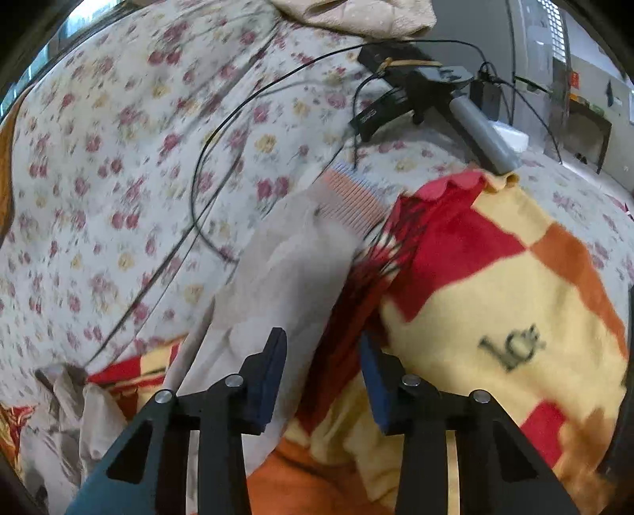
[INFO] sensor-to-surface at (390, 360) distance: 0.09 m.
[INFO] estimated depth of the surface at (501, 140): 0.17 m.
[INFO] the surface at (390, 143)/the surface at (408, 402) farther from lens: The surface at (390, 143).
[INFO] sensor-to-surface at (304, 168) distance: 0.28 m.
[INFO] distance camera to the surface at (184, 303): 0.26 m.
